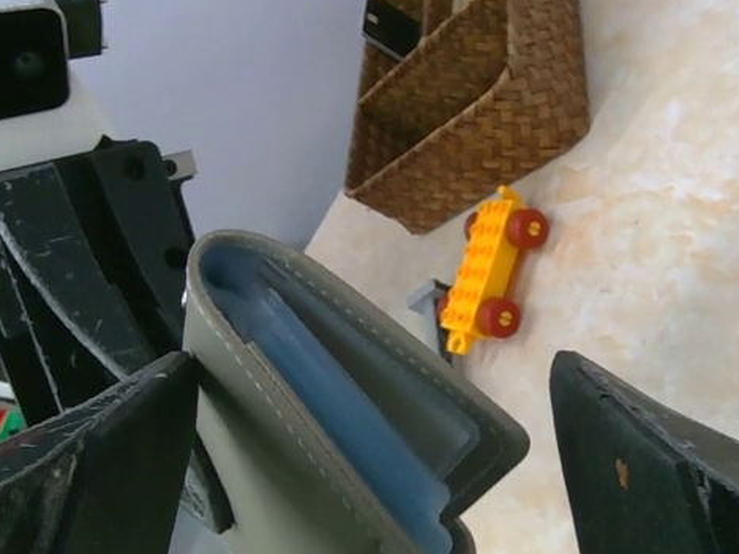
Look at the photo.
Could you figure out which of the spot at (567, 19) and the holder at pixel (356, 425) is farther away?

the spot at (567, 19)

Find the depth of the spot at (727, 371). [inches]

12.7 inches

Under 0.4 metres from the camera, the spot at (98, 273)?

yes

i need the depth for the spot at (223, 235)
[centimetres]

13.4 centimetres

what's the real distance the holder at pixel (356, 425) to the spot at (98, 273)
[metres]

0.109 metres

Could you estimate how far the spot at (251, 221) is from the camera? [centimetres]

81.5 centimetres

